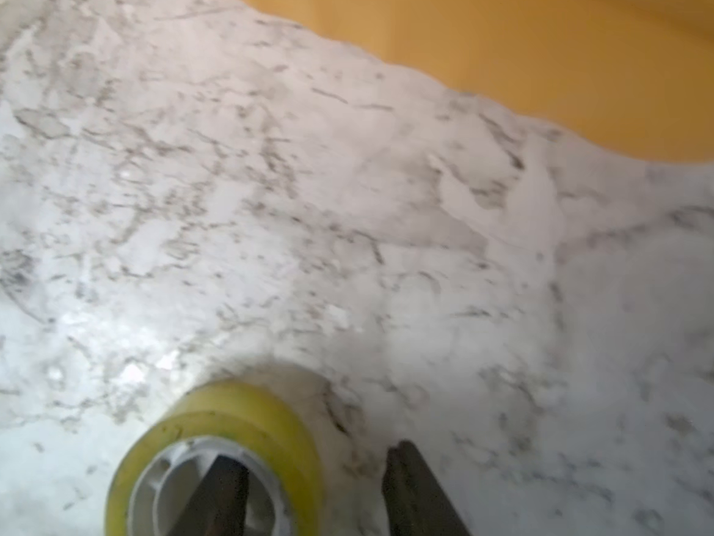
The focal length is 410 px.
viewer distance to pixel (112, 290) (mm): 100
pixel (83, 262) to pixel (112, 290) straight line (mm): 10
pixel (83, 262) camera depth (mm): 100
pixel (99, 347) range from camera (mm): 101
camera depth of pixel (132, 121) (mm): 99
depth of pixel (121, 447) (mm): 101
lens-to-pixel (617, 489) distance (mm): 103
